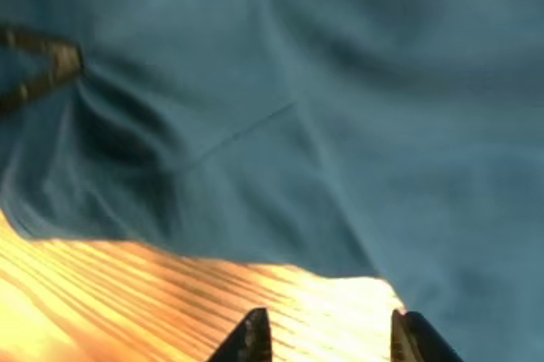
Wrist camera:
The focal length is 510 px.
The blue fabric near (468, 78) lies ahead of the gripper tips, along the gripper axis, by 86mm.
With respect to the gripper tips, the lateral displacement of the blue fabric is 40mm to the right.
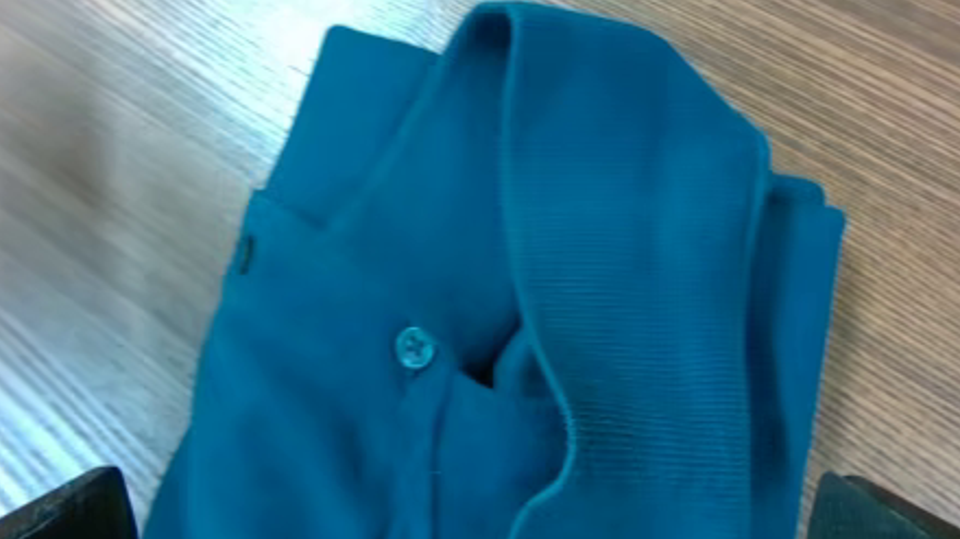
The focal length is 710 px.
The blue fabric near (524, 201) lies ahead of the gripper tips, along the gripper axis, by 85mm.
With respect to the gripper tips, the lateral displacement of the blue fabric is 9mm to the right.
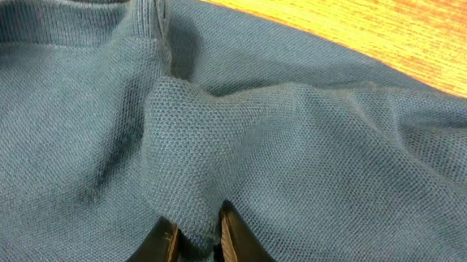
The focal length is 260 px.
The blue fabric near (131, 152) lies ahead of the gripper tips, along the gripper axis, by 26mm.
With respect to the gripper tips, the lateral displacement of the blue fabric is 32mm to the left.
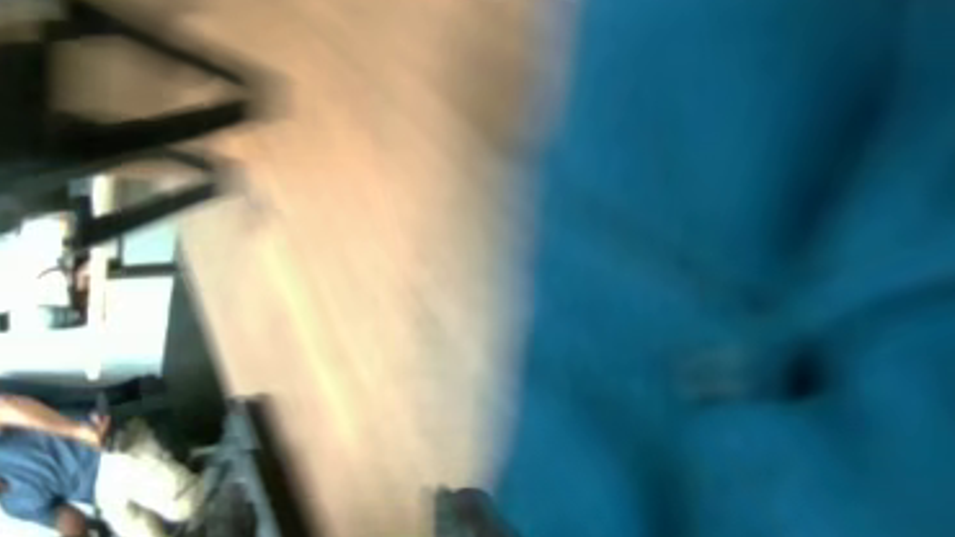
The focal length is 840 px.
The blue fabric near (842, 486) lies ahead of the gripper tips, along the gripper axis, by 78mm.
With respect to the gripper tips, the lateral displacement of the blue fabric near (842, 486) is 111mm to the right.
